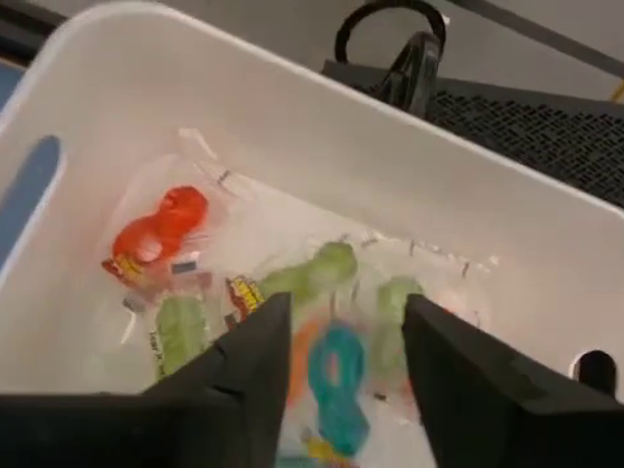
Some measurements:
> Estimate the distance between the camera and the white bin at (282, 90). Answer in cm. Round it. Reply in plain English.
It's about 12 centimeters away.
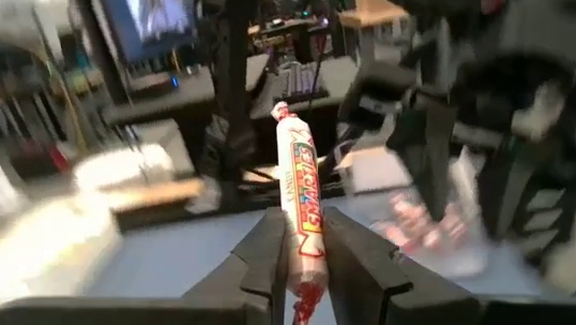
> Estimate the distance between the camera and pixel (446, 95). Answer in cm. Round it. Reply in plain English.
It's about 26 centimeters away.
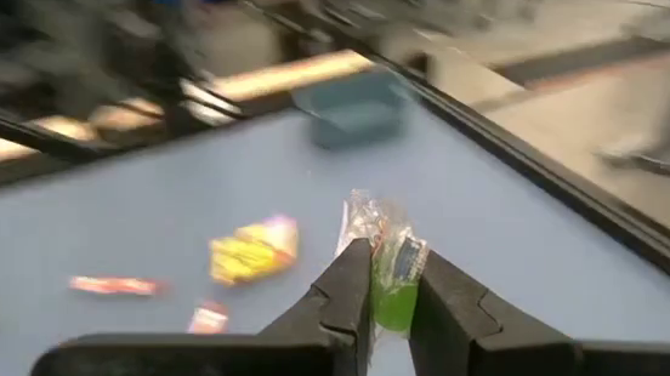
> Estimate the distance between the camera and the green wrapped candy at (386, 283). Answer in cm. Round it. Reply in plain English.
It's about 9 centimeters away.
